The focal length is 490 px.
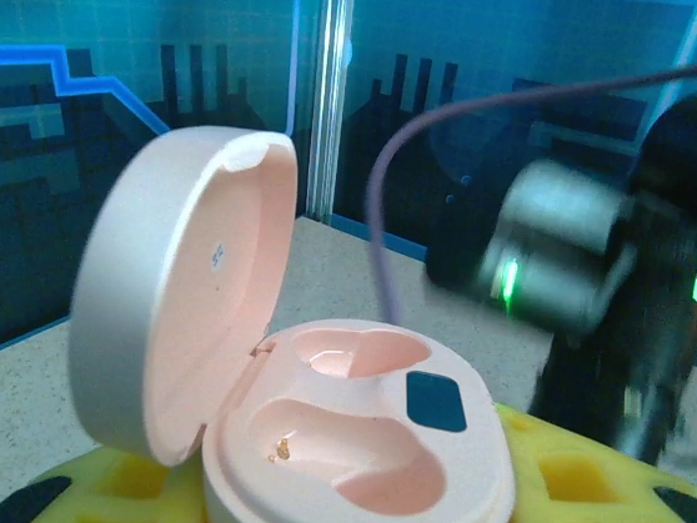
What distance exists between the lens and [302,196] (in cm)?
91.5

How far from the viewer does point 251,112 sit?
2.416 ft

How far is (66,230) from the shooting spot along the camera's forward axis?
56.1cm

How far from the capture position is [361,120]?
84.4 cm

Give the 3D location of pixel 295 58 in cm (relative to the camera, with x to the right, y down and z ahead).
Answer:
(-8.5, -32.5, 76.9)

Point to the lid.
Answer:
(184,292)

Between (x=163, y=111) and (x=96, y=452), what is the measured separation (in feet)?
2.025

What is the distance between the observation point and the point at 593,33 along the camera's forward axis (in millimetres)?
607

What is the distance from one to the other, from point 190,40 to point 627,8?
0.542 m

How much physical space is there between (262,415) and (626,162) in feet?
2.310

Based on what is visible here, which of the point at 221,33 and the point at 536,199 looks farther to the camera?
the point at 221,33

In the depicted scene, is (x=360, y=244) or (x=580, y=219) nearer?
(x=580, y=219)

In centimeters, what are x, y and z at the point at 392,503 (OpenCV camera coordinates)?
(0.5, 3.0, 6.0)

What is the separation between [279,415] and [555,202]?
0.147 meters

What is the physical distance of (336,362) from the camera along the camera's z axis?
8.9cm

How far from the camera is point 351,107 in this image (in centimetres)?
84.6

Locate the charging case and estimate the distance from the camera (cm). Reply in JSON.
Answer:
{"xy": [365, 479], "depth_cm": 6.2}

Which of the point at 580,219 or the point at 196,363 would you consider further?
the point at 580,219

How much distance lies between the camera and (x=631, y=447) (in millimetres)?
196
